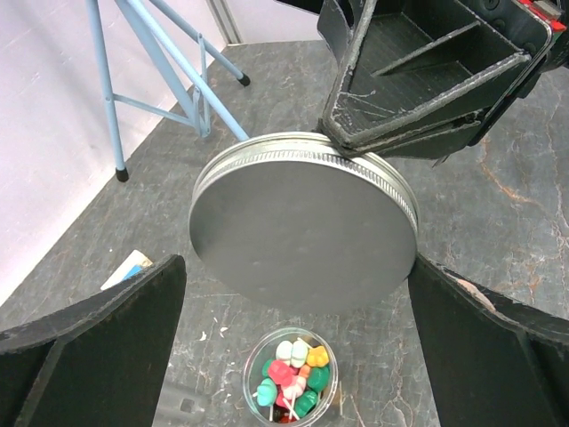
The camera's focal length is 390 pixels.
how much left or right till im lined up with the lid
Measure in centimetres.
0.3 cm to the right
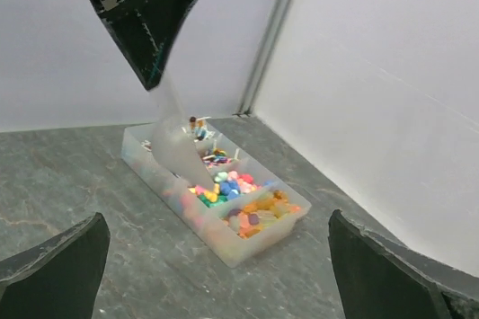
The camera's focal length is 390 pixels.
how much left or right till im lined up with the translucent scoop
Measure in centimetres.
4.5 cm to the left
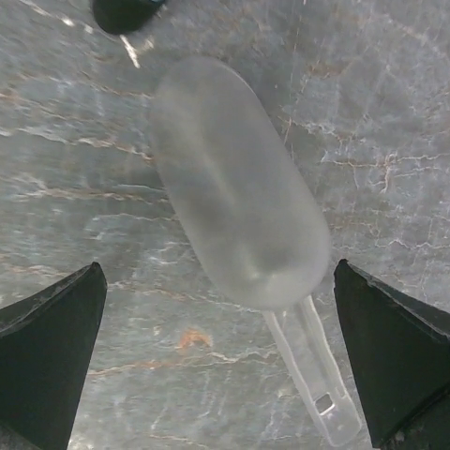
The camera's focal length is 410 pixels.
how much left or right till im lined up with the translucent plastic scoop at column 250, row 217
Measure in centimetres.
1.4 cm to the right
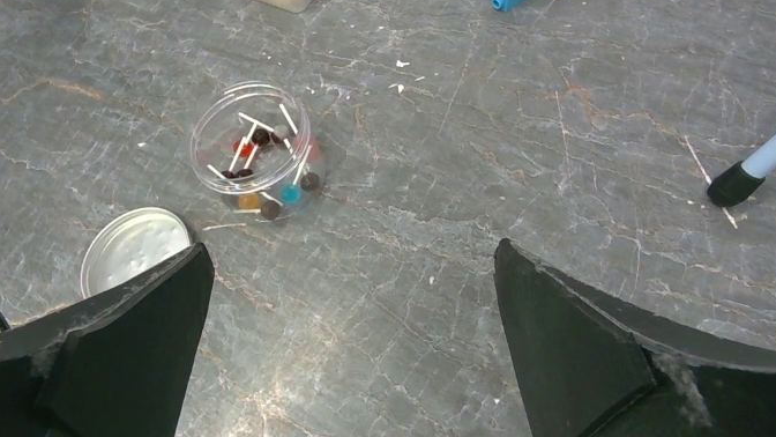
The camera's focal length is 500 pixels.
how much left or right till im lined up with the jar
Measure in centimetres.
7.6 cm to the left
